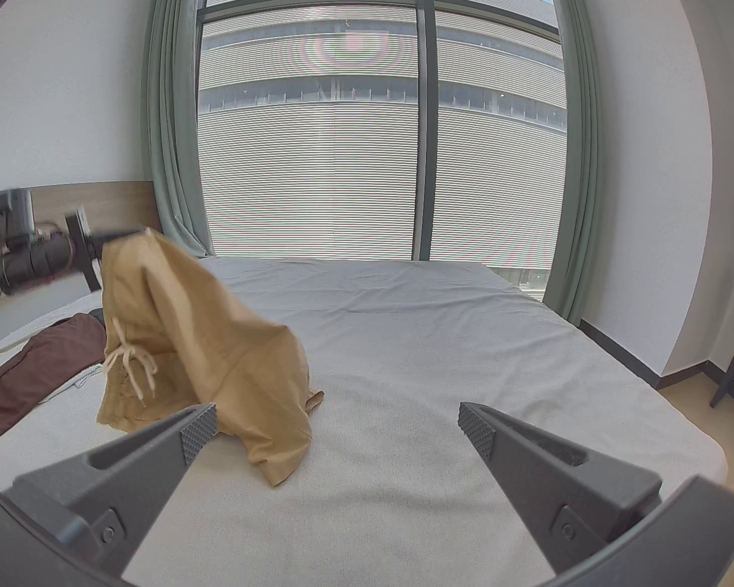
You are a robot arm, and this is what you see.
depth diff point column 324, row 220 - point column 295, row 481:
118 centimetres
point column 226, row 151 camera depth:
126 centimetres
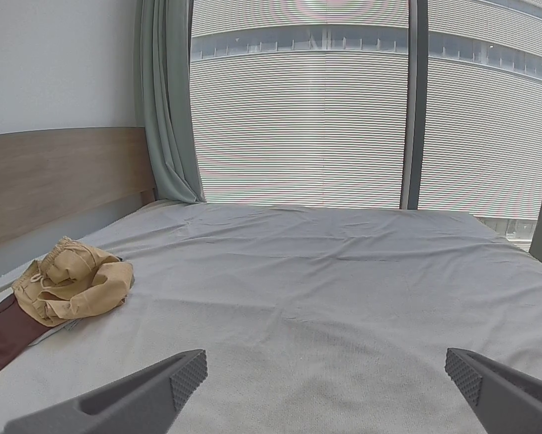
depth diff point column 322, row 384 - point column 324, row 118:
-108 centimetres
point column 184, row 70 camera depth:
141 centimetres
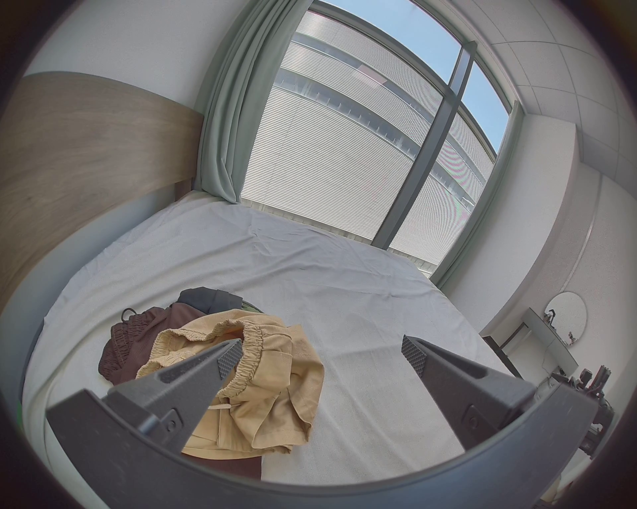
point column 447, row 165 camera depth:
127 centimetres
